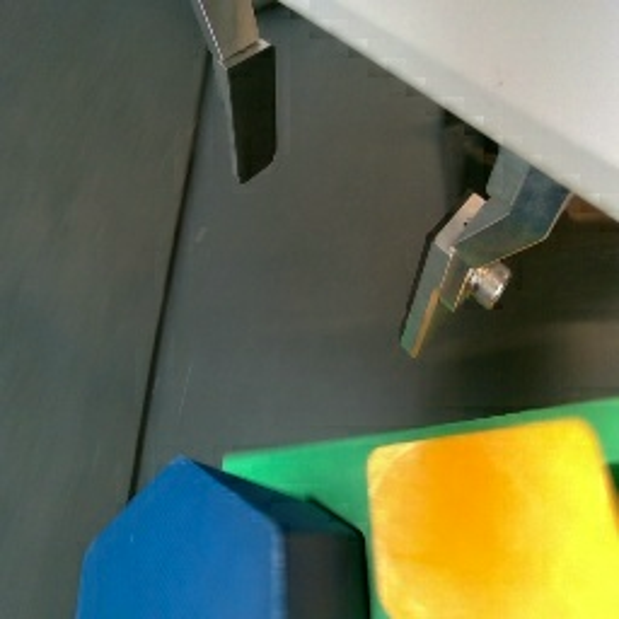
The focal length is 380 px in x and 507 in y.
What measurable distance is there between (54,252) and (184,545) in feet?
0.771

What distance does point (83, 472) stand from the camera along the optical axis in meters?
0.234

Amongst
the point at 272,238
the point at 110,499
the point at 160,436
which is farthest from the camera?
the point at 272,238

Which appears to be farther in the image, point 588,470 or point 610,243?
point 610,243

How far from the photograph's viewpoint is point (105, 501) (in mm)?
237

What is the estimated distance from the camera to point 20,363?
228mm

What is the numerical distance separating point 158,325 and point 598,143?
0.900ft

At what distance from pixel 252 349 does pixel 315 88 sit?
177 mm

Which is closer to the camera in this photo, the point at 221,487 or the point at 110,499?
the point at 221,487

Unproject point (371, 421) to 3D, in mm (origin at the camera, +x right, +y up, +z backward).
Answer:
(40, -48, -222)

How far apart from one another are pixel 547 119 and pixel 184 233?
286mm

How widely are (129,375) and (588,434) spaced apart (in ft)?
0.833

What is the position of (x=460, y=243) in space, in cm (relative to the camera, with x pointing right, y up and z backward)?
(4.2, 1.4, -10.0)

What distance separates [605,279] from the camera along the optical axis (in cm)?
20.8

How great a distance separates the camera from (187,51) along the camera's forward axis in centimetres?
34.9

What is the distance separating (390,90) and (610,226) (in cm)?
16.2

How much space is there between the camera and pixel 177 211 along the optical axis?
0.310 metres

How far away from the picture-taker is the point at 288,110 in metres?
0.318

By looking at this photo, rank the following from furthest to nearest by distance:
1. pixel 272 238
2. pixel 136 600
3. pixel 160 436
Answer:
1. pixel 272 238
2. pixel 160 436
3. pixel 136 600

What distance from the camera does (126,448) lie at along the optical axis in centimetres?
25.0

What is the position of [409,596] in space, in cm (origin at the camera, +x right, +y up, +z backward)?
(3.0, -6.0, -10.5)

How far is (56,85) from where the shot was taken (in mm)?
276

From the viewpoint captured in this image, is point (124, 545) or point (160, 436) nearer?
point (124, 545)
